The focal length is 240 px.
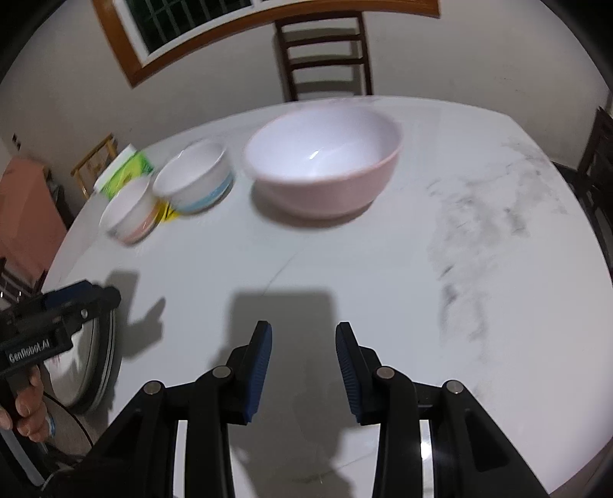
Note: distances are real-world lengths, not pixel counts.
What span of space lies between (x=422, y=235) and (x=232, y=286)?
19.6 cm

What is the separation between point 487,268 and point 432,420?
18.3 centimetres

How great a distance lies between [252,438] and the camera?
0.147m

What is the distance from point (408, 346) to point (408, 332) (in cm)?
1.1

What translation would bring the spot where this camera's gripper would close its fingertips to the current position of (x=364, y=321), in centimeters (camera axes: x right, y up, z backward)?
(4.9, -1.0, -5.3)

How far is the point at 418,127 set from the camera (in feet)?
1.040

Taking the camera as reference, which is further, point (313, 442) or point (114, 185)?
point (114, 185)

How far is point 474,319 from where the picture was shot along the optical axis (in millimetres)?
157

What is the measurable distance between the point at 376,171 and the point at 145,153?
731 mm

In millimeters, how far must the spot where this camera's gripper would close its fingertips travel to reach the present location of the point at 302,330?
63

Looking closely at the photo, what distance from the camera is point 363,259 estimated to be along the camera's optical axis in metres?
0.211

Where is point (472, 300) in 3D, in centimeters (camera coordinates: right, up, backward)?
(15.0, -3.2, -16.6)

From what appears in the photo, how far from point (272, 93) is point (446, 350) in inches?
46.23

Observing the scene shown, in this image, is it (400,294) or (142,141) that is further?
(142,141)

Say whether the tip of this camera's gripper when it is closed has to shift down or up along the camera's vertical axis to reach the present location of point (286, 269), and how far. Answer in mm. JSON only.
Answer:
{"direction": "up", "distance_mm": 31}

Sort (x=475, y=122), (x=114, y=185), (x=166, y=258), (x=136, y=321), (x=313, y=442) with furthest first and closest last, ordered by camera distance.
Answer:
(x=114, y=185), (x=475, y=122), (x=166, y=258), (x=136, y=321), (x=313, y=442)

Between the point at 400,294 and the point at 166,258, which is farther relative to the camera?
the point at 166,258

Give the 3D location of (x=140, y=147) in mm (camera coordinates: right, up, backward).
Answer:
(-1038, 749, -1103)

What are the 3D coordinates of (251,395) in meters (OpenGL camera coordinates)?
(-0.018, -0.045, -0.070)

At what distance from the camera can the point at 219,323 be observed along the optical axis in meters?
0.208

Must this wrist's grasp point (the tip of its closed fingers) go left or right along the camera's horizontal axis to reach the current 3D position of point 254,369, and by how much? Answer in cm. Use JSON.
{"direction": "left", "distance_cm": 1.9}

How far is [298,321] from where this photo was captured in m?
0.194

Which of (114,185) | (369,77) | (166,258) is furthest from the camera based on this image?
(369,77)

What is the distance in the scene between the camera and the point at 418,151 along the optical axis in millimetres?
282

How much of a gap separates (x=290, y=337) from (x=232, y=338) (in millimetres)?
54

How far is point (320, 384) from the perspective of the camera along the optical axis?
0.536 ft

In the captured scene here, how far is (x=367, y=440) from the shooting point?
5.20 inches
